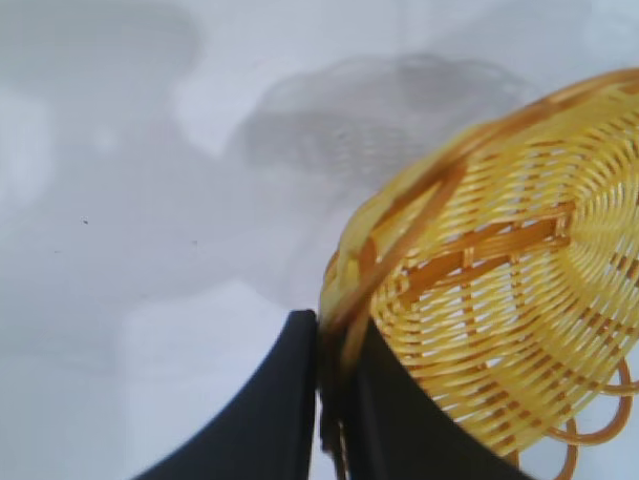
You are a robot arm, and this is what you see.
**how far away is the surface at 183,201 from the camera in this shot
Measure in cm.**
About 25.5 cm

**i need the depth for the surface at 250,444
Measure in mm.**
About 73 mm

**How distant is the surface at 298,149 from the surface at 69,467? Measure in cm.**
About 19.3 cm

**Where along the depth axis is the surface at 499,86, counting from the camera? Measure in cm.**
About 27.3 cm

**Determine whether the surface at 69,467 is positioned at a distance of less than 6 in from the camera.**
No

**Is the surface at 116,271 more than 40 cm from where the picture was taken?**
No

